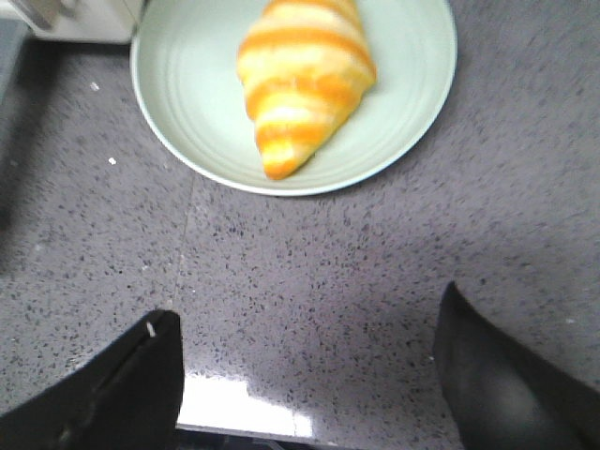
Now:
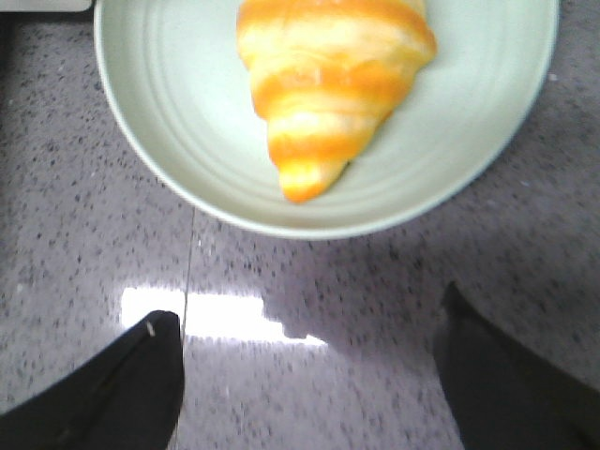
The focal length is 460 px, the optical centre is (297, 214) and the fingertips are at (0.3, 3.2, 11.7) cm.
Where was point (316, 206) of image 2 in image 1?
[289, 182]
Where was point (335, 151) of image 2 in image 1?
[304, 136]
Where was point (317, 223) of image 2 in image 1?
[289, 188]
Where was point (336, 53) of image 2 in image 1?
[307, 68]
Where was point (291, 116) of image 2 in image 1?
[273, 110]
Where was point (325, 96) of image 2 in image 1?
[299, 96]
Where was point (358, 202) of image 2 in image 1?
[320, 178]
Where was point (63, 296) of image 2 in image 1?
[75, 254]
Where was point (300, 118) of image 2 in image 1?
[280, 111]
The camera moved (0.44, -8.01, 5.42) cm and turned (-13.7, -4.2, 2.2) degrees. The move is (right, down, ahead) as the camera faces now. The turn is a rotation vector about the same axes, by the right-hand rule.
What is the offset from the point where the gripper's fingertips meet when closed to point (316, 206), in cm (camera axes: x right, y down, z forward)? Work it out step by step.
In image 1: (289, 182)
Lens distortion: small
With the camera's turn undone = (289, 182) rotated by (13.7, 4.2, -2.2) degrees = (320, 67)
Shift in y = 67 - 206 = -139 px
Pixels from centre = 67 - 214 = -147 px
Depth = (focal length × move down - pixels from centre × move ahead) / shift = (460 × (-8.01) - (-147) × 5.42) / (-139) = (-3684.6 - (-796.74)) / (-139) = -2887.86 / (-139) = 20.8 cm
Right of the camera = (x - centre x) × depth / focal length = (316 - 297) × 20.8 / 460 = 0.9 cm
Down from the camera = (y - centre y) × depth / focal length = (206 - 214) × 20.8 / 460 = -0.4 cm
From the fingertips = (right, down, depth) - fingertips = (0.9, -0.4, 20.8) - (0.3, 3.2, 11.7) = (0.6, -3.6, 9.1) cm
Is that point where the fingertips would close? no
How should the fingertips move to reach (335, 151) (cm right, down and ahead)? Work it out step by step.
In image 1: (304, 136)
Lens distortion: small
With the camera's turn undone = (304, 136) rotated by (13.7, 4.2, -2.2) degrees = (334, 14)
Shift in y = 14 - 151 = -137 px
Pixels from centre = 14 - 214 = -200 px
Depth = (focal length × move down - pixels from centre × move ahead) / shift = (460 × (-8.01) - (-200) × 5.42) / (-137) = (-3684.6 - (-1084)) / (-137) = -2600.6 / (-137) = 19.0 cm
Right of the camera = (x - centre x) × depth / focal length = (335 - 297) × 19.0 / 460 = 1.6 cm
Down from the camera = (y - centre y) × depth / focal length = (151 - 214) × 19.0 / 460 = -2.6 cm
From the fingertips = (right, down, depth) - fingertips = (1.6, -2.6, 19.0) - (0.3, 3.2, 11.7) = (1.3, -5.8, 7.3) cm
Is that point where the fingertips would close? no
